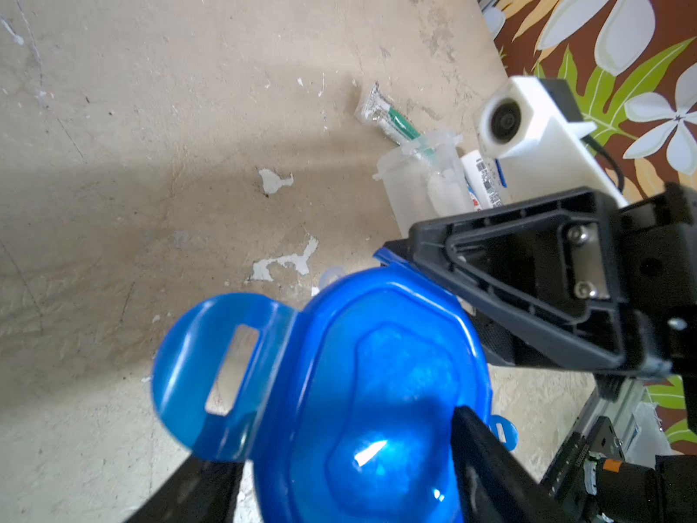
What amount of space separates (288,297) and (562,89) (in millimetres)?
211

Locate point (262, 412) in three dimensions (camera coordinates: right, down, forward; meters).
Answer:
(-0.022, 0.035, 0.074)

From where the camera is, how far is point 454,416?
0.091 metres

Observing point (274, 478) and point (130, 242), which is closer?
point (274, 478)

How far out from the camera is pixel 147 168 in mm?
202

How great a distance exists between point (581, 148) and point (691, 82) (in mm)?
544

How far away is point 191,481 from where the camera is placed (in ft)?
0.218

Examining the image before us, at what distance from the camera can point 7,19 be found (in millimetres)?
181

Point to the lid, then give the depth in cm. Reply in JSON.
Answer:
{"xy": [371, 384], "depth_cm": 8.5}

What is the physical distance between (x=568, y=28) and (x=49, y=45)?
0.750 meters

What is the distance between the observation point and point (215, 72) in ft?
0.800

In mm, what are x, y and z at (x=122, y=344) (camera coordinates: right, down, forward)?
(-132, 45, 173)

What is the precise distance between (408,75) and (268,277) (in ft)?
1.071

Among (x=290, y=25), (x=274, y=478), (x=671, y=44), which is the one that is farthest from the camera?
(x=671, y=44)

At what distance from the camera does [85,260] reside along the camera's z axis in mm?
174

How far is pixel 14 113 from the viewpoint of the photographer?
0.564 ft

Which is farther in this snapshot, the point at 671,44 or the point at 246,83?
the point at 671,44

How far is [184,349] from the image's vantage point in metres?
0.063

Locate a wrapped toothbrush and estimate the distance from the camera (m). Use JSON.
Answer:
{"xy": [388, 116], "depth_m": 0.309}
